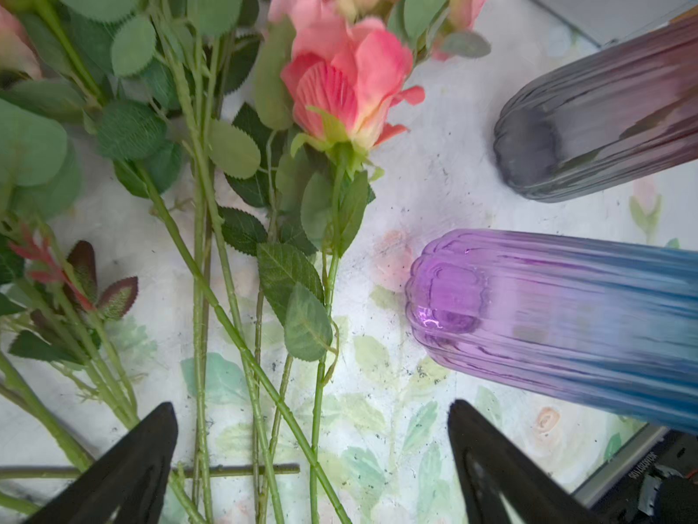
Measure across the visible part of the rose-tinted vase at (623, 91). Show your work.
Real span ≈ 8.7 cm
Edges: (607, 48), (653, 172)
Apparent span = √((653 - 607)² + (172 - 48)²) = 132 px
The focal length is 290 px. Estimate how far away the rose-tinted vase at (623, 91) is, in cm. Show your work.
Depth = focal length · real span / apparent span = 290 · 8.7 / 132 = 19.1 cm
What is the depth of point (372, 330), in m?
0.238
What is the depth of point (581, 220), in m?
0.308
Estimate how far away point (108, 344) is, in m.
0.164
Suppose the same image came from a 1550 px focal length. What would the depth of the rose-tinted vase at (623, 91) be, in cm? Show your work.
Depth = focal length · real span / apparent span = 1550 · 8.7 / 132 = 102.2 cm
